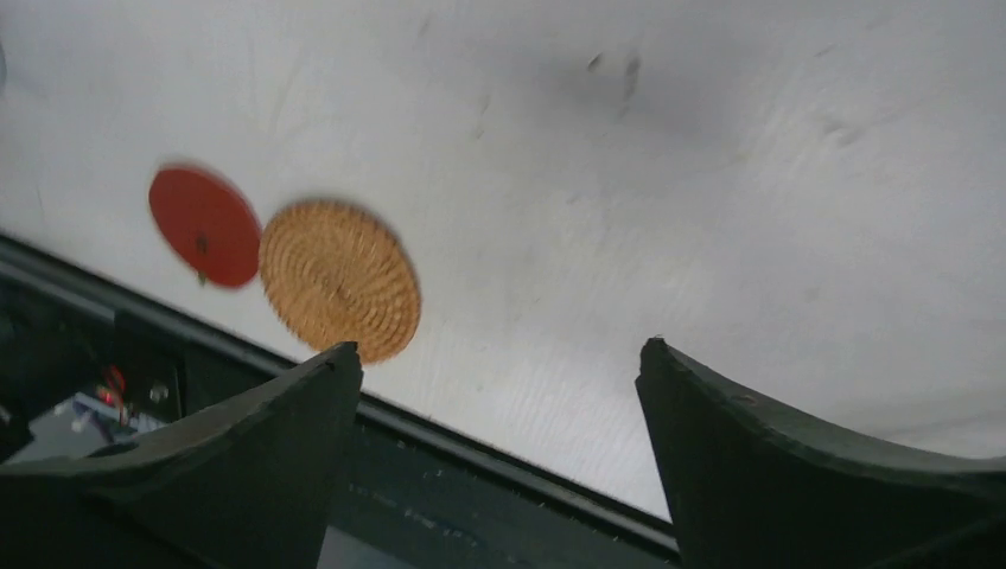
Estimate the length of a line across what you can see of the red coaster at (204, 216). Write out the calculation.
Real size ~ 8.5 cm
Edge pixels: (159, 171), (256, 273)
Size in pixels = sqrt((256 - 159)**2 + (273 - 171)**2) = 141 px
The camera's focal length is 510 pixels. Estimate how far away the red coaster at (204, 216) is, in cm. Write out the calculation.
Distance = focal length * real size / size in pixels = 510 * 8.5 / 141 = 30.7 cm
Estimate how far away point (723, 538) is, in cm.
9.4
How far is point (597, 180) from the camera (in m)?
0.237
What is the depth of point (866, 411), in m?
0.247
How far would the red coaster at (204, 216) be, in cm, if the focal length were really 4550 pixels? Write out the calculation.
Distance = focal length * real size / size in pixels = 4550 * 8.5 / 141 = 274.3 cm
